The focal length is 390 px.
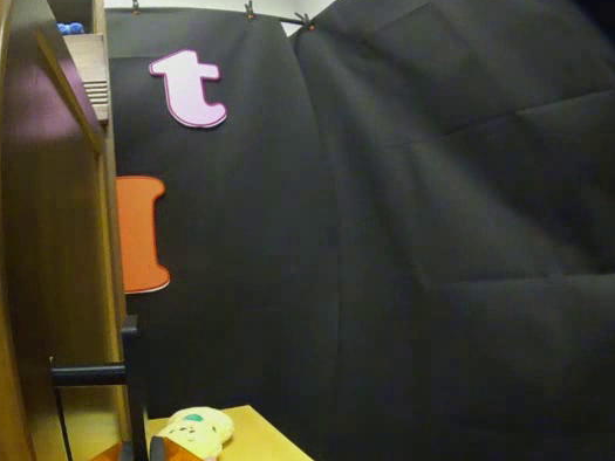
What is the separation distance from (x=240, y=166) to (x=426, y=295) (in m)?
0.632

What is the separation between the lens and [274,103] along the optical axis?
1145 millimetres

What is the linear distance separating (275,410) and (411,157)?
0.879m

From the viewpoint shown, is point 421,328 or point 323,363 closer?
point 421,328

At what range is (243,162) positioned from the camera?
106.0 cm

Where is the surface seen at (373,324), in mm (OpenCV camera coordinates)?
(195, 276, 1004)

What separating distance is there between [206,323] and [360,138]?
74.5 centimetres

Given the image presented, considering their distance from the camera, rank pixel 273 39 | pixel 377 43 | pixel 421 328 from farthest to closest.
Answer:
pixel 273 39 → pixel 377 43 → pixel 421 328

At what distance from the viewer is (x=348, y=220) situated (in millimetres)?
1117

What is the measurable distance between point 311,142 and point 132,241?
64.8 cm

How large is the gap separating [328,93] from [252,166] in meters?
0.413

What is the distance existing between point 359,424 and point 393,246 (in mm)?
561

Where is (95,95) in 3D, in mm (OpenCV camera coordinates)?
(-211, -179, 341)

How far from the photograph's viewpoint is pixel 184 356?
3.023 feet

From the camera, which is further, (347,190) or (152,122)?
(347,190)

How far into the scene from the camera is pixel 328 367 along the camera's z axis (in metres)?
1.077

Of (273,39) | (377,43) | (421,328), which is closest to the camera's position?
(421,328)

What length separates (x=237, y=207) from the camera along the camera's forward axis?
3.383 ft

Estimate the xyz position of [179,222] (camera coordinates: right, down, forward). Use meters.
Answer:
(-0.337, -0.025, 0.955)

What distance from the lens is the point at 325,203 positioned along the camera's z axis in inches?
45.16

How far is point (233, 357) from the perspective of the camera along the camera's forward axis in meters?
0.978

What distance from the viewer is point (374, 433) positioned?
0.910 metres
